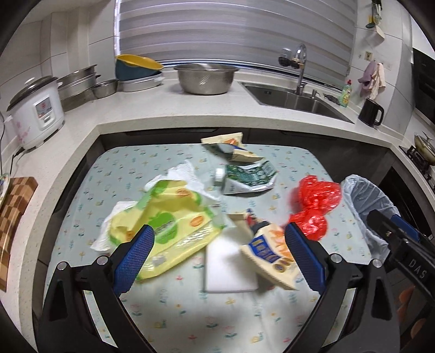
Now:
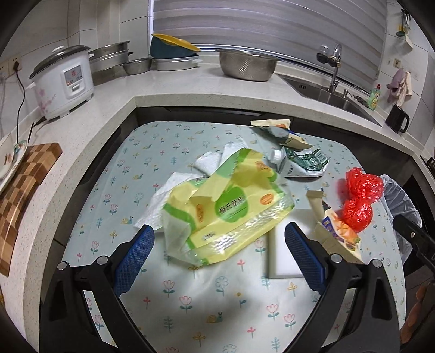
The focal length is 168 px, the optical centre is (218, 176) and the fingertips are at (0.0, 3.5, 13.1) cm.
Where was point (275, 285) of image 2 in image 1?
[213, 299]
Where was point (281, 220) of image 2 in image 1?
[212, 240]
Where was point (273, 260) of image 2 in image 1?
[205, 276]
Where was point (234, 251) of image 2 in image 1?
[165, 269]
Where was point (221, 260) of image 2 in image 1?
[153, 276]
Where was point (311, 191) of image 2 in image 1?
[233, 215]
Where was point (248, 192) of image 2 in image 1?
[178, 216]
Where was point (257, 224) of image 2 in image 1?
[186, 245]
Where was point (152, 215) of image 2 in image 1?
[101, 239]
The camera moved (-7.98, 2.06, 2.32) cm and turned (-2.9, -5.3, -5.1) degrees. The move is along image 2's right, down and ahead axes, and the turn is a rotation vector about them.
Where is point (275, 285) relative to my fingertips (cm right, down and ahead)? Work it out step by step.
Same point in image 1: (213, 299)
Lens distortion: too large to triangulate
Estimated depth ~ 17.6 cm
Right of the camera ~ 7.6 cm
Down from the camera ~ 14.4 cm
From the fingertips = (right, down, depth) - fingertips = (7.6, 14.4, 17.6) - (0.0, 3.5, 13.1) = (7.6, 10.9, 4.5) cm
If I closed now, would that point be between the fingertips? no
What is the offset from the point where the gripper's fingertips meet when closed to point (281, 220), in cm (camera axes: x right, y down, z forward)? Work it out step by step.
Same point in image 1: (212, 240)
Lens distortion: too large to triangulate
Estimated depth ~ 21.0 cm
Right of the camera ~ 8.6 cm
Down from the camera ~ 6.0 cm
From the fingertips = (right, down, depth) - fingertips = (8.6, 6.0, 21.0) - (0.0, 3.5, 13.1) = (8.6, 2.5, 7.9) cm
If I closed now, would that point be between the fingertips? no
